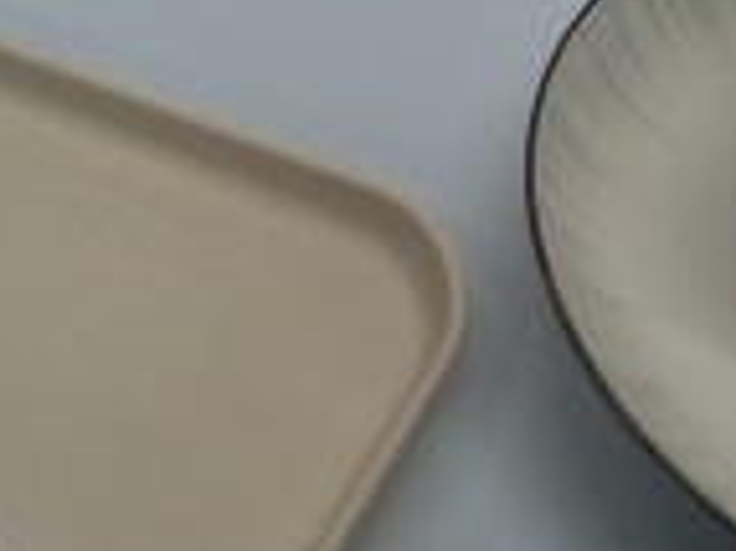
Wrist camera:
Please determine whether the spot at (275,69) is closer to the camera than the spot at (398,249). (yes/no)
No
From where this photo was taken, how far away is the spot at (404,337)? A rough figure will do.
0.22 meters
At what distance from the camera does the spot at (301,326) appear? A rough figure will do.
0.23 meters
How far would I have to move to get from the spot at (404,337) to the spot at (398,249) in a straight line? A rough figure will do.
0.02 meters
